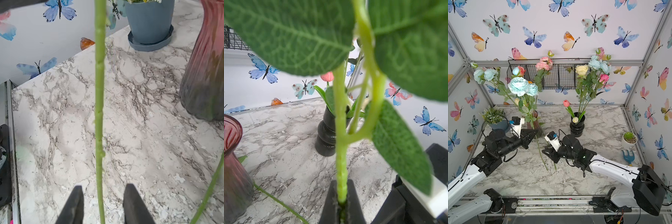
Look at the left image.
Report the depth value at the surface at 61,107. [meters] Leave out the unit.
0.438
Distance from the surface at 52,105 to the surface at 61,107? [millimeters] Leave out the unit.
33
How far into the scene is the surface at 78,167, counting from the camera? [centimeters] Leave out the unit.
33.3
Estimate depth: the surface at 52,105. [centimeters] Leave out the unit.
44.9
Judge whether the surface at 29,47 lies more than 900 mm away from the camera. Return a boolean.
False
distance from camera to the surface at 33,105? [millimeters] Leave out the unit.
468
